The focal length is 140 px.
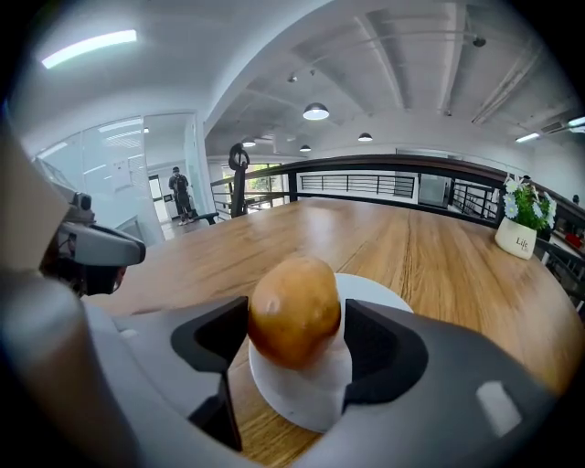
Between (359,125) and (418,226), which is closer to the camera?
(418,226)

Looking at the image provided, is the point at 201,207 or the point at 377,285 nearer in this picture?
the point at 377,285

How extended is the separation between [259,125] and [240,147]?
4353 millimetres

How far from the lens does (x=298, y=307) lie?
0.235 feet

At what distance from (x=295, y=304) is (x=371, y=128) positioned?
550.7 centimetres

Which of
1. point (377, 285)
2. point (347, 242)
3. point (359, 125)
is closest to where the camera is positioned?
point (377, 285)

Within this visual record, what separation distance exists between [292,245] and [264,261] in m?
0.069

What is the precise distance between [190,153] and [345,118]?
186.20 inches

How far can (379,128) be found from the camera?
3.398 metres

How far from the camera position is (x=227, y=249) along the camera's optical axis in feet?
0.911

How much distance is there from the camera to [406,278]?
0.156 meters

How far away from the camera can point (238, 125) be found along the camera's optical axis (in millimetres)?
3625

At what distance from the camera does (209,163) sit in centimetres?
357.5

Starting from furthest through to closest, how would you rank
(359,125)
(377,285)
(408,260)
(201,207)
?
(359,125) → (201,207) → (408,260) → (377,285)

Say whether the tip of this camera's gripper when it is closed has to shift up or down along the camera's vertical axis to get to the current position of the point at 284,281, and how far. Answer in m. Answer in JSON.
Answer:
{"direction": "up", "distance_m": 0.022}

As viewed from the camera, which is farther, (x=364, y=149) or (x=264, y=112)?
(x=364, y=149)

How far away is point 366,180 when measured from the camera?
4.565 meters

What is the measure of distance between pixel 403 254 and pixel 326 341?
0.219 m

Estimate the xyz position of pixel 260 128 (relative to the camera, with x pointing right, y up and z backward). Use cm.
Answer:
(-115.5, 350.5, -390.7)

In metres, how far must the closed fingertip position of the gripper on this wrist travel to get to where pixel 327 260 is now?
0.127

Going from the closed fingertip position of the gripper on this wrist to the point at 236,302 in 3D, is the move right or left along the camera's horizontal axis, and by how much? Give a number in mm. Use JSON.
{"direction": "left", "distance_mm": 28}

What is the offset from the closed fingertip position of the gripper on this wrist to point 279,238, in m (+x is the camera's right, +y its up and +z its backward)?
(-0.030, 0.041, -0.203)

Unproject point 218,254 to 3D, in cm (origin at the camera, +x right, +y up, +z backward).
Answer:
(-16.1, -4.6, -26.3)

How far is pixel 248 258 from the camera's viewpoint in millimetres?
243

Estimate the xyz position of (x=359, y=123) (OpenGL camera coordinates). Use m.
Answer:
(2.153, 3.652, -3.655)

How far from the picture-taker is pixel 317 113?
2021mm

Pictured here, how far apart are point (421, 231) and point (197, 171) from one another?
9.703ft
